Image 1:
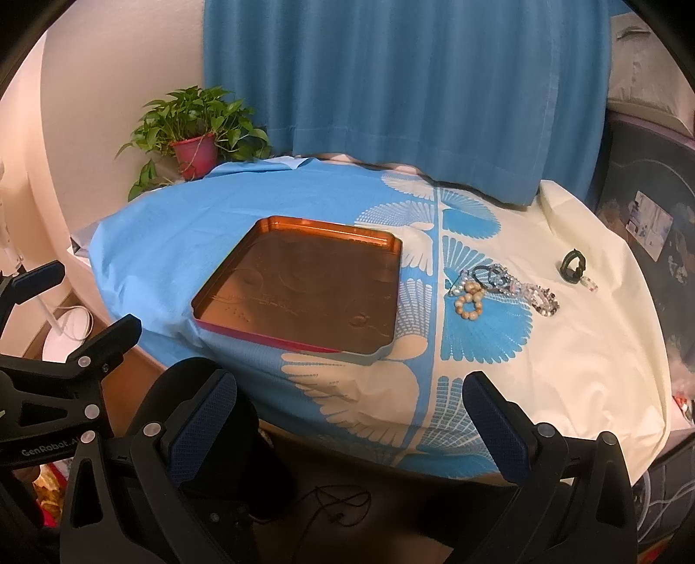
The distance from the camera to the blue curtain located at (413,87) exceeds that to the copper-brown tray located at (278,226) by ninety-two millimetres.
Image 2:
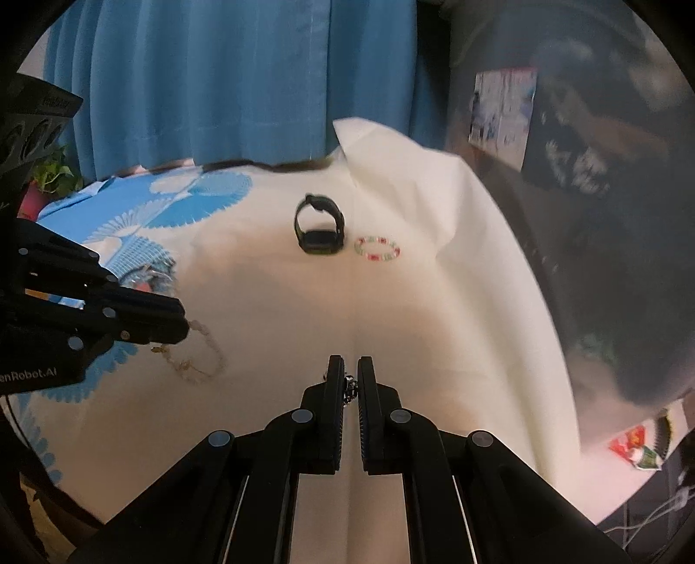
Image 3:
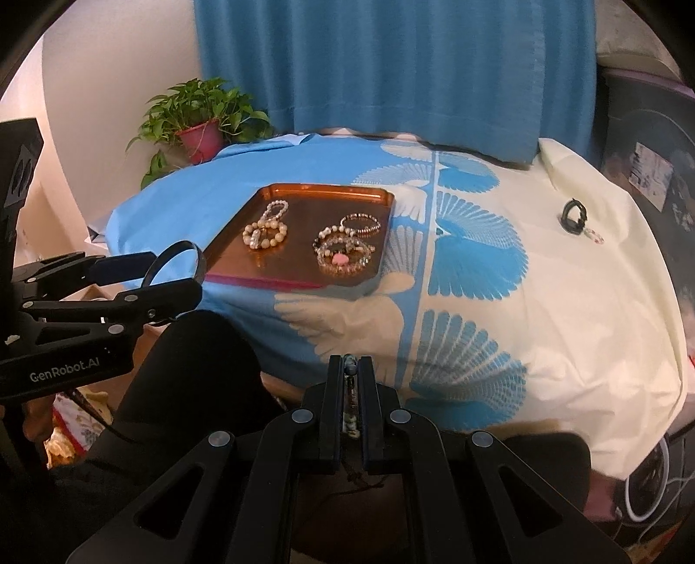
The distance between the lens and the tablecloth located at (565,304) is two hundred sixty-four millimetres.
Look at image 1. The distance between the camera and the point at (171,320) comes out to two hundred ninety-three millimetres.
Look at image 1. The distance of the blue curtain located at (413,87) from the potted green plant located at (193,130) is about six hundred twenty-one millimetres.
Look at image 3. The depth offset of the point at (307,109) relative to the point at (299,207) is two hundred forty-eight millimetres.
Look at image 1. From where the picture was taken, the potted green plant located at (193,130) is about five hundred fifty-eight millimetres away.
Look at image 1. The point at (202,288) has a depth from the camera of three hundred fifteen millimetres.
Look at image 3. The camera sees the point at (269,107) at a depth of six hundred eighty-one millimetres.
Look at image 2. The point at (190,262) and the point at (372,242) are two hundred twenty-four millimetres apart.
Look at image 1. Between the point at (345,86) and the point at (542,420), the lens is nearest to the point at (542,420).
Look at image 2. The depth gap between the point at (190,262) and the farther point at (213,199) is one hundred twenty-eight millimetres.
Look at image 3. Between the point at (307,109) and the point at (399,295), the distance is seven hundred twenty-four millimetres.
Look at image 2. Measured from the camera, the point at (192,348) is one hundred ninety-five millimetres away.
